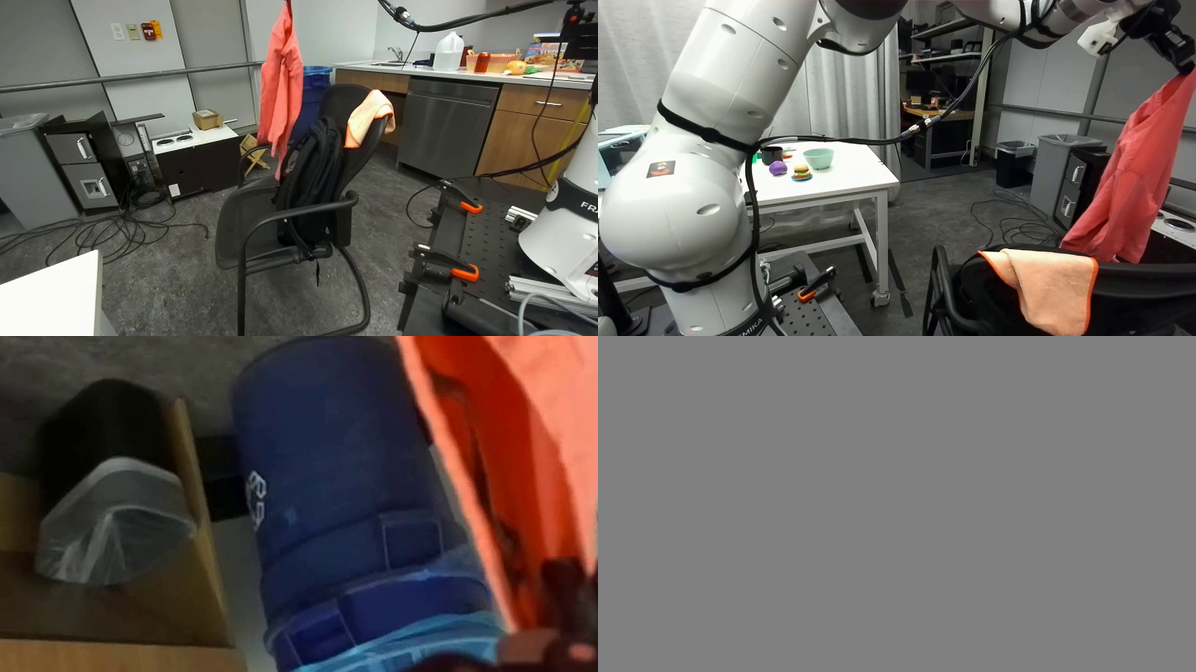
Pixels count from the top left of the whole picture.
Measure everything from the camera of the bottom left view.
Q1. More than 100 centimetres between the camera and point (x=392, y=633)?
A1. Yep.

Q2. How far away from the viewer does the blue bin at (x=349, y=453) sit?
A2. Close to 205 centimetres.

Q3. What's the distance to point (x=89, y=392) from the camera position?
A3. The depth is 220 centimetres.

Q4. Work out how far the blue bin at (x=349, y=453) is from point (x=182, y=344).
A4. About 49 centimetres apart.

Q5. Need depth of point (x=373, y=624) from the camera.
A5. The depth is 189 centimetres.

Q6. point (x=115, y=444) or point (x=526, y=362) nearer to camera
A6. The nearer one is point (x=526, y=362).

